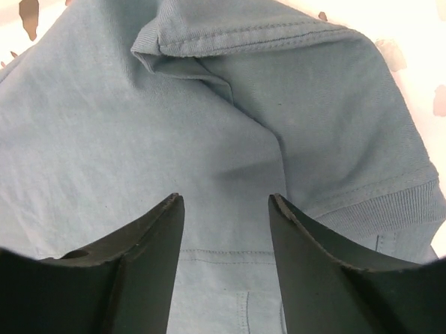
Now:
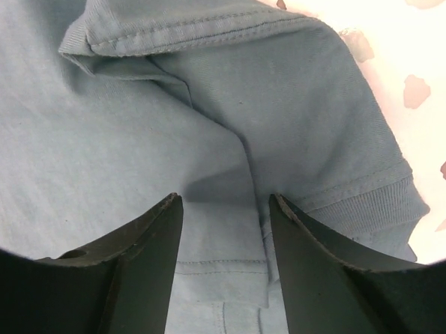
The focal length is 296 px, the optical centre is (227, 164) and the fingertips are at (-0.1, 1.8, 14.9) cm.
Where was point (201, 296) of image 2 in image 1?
[228, 285]
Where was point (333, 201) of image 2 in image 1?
[361, 200]
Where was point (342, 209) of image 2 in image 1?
[370, 207]
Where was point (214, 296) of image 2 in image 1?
[240, 285]
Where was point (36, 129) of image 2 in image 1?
[89, 120]
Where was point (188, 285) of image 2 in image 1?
[216, 274]
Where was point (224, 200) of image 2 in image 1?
[257, 194]
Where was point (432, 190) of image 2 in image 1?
out of view
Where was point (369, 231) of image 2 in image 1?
[394, 230]
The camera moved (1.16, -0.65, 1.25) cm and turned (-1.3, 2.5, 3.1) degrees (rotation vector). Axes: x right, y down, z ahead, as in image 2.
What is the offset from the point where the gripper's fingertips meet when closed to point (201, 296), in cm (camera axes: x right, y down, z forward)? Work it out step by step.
Match in image 1: (228, 285)
Lens distortion: small
Corrected for the turn = (228, 285) rotated by (1.3, -2.5, -3.1) degrees = (221, 277)
Disparity in x = 221 - 201 = 20 px
Pixels from centre = 221 - 227 = -6 px
Depth = (focal length · move right - pixels from centre · move ahead) / disparity = (296 · 1.16 - (-6) · 1.25) / 20 = (343.36 - (-7.5)) / 20 = 350.86 / 20 = 17.5 cm
Right of the camera = (x - centre x) · depth / focal length = (201 - 227) · 17.5 / 296 = -1.5 cm
Down from the camera = (y - centre y) · depth / focal length = (296 - 164) · 17.5 / 296 = 7.8 cm
From the fingertips = (right, down, depth) - fingertips = (-1.5, 7.8, 17.5) - (-0.1, 1.8, 14.9) = (-1.4, 6.0, 2.6) cm
Between the fingers? no
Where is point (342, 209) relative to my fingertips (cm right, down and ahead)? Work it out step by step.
Match in image 1: (370, 207)
Lens distortion: small
Corrected for the turn = (370, 207) rotated by (1.3, -2.5, -3.1) degrees = (356, 192)
Disparity in y = 192 - 209 = -17 px
Pixels from centre = 192 - 164 = 28 px
Depth = (focal length · move down - pixels from centre · move ahead) / disparity = (296 · (-0.65) - 28 · 1.25) / (-17) = (-192.4 - 35) / (-17) = -227.4 / (-17) = 13.4 cm
Right of the camera = (x - centre x) · depth / focal length = (342 - 227) · 13.4 / 296 = 5.2 cm
Down from the camera = (y - centre y) · depth / focal length = (209 - 164) · 13.4 / 296 = 2.0 cm
From the fingertips = (right, down, depth) - fingertips = (5.2, 2.0, 13.4) - (-0.1, 1.8, 14.9) = (5.3, 0.2, -1.5) cm
Between the fingers? no
